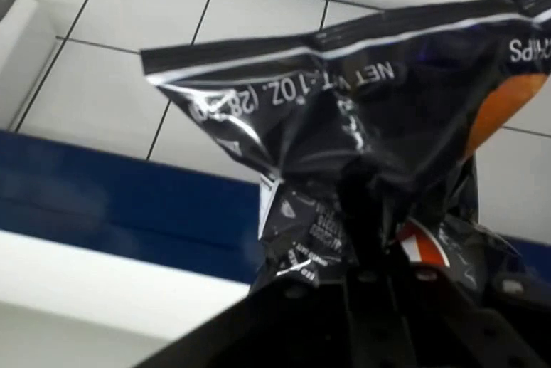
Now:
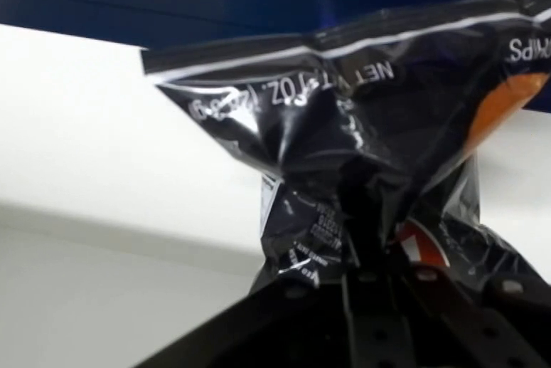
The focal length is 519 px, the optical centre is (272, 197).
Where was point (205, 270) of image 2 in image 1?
hidden
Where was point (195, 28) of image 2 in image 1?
[175, 238]
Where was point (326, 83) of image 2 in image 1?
moved
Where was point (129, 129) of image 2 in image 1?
[120, 284]
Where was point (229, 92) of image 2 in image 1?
moved
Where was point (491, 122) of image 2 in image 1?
on the gripper
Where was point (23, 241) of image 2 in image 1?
[16, 326]
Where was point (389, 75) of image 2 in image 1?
moved
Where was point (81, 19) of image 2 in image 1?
[90, 228]
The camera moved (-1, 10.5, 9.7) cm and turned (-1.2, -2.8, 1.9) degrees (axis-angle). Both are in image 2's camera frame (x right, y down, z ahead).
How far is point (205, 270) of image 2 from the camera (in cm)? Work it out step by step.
In image 1: hidden, so can't triangulate
Depth by eye ≈ 53.1 cm
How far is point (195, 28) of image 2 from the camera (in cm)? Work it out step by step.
In image 1: (175, 238)
Lens distortion: small
Without the rotation = (175, 238) rotated by (1.2, 2.8, -1.9) degrees = (202, 230)
Shift in y = 230 - 28 = 202 px
Pixels from centre = 230 - 197 = 33 px
Depth = (focal length * move down - pixels from centre * move ahead) / shift = (519 * 10.5 - 33 * 9.7) / 202 = (5449.5 - 320.1) / 202 = 5129.4 / 202 = 25.4 cm
